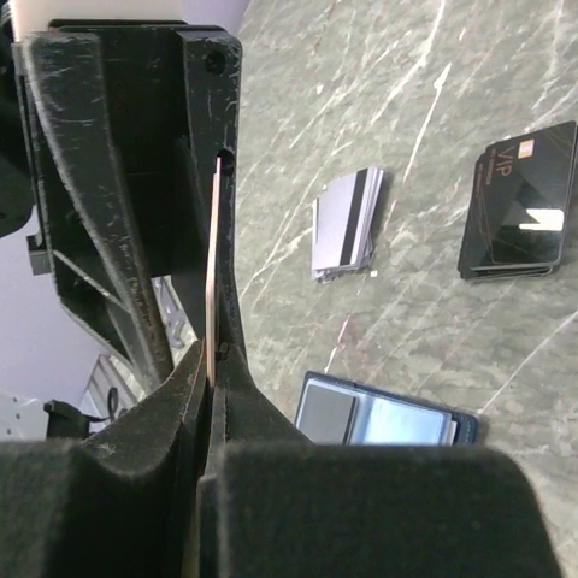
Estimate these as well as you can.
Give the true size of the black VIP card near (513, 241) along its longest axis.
It's 8.7 cm long.
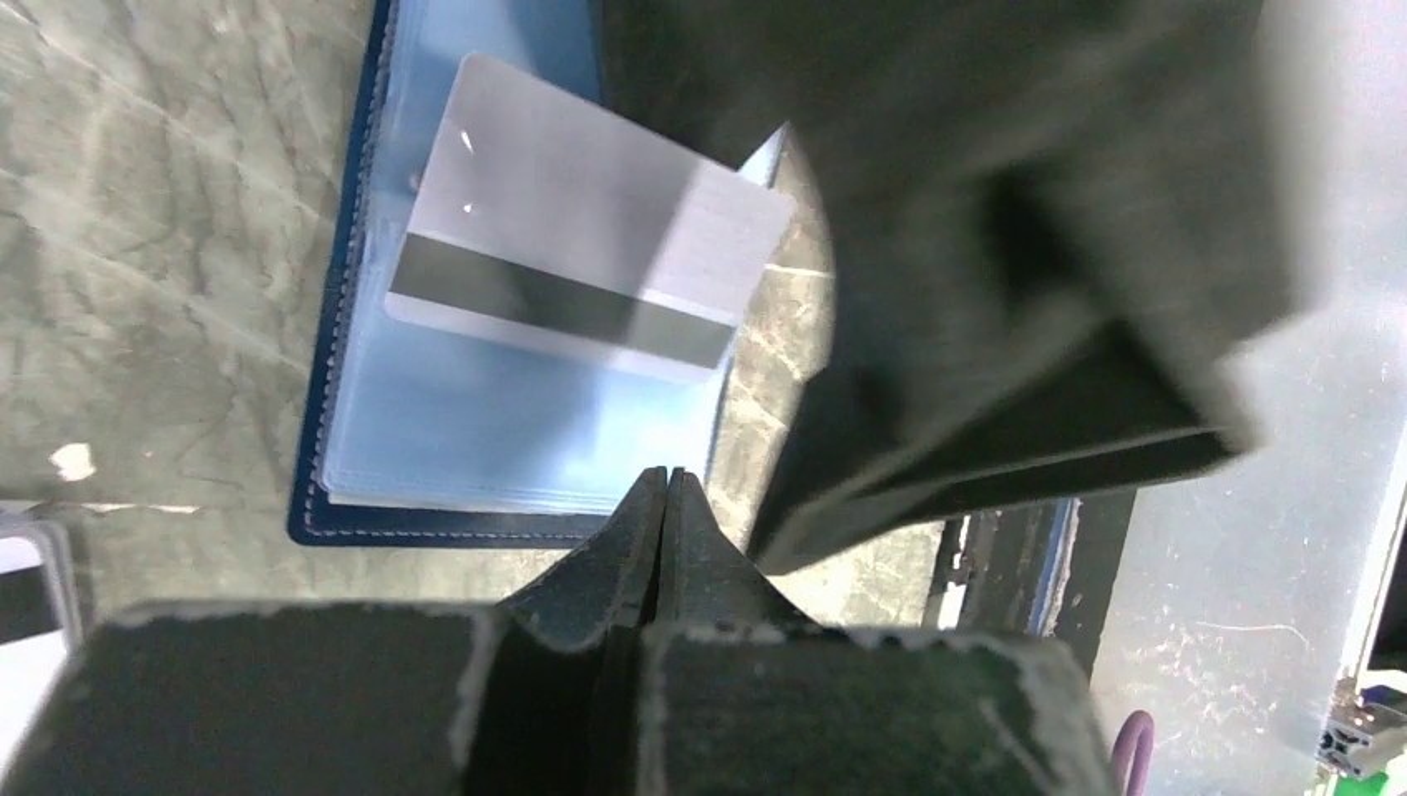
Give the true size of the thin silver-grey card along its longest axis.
It's 8.3 cm long.
